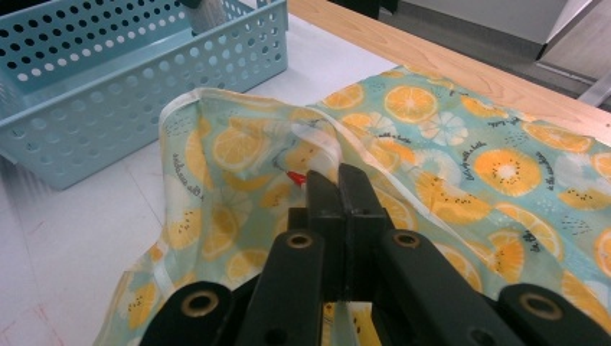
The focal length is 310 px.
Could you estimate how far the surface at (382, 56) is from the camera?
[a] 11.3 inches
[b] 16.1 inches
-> [b] 16.1 inches
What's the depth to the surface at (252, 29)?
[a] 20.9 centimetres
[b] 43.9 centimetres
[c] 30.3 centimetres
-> [c] 30.3 centimetres
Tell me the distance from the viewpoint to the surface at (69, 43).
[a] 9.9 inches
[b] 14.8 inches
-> [b] 14.8 inches
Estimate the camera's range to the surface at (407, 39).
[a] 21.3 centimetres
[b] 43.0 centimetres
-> [b] 43.0 centimetres
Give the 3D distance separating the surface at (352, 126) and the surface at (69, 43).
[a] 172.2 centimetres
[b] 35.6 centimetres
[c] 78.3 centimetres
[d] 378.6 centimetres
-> [b] 35.6 centimetres
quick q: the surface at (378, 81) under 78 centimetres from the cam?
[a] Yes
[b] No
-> [a] Yes
